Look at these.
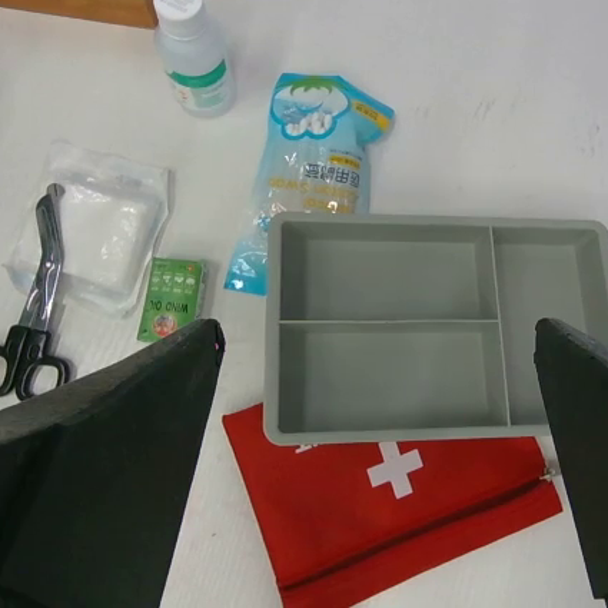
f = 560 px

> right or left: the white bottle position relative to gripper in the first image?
Left
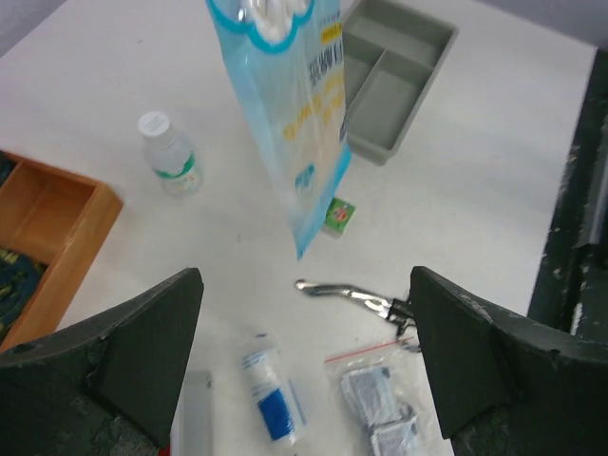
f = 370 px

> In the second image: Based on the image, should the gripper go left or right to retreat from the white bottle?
Right
